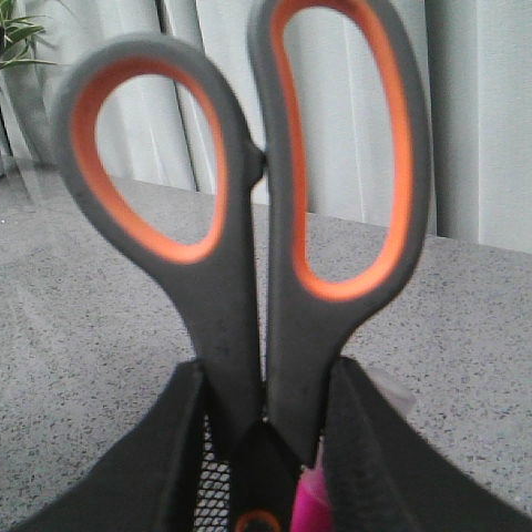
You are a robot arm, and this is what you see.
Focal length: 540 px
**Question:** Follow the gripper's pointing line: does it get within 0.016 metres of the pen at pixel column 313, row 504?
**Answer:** nope

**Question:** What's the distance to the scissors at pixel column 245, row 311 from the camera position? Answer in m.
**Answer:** 0.099 metres.

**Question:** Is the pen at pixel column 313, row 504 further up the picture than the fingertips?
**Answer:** Nope.

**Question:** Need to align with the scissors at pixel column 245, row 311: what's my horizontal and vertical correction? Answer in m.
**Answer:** Jog 0.005 metres to the left and 0.026 metres up.

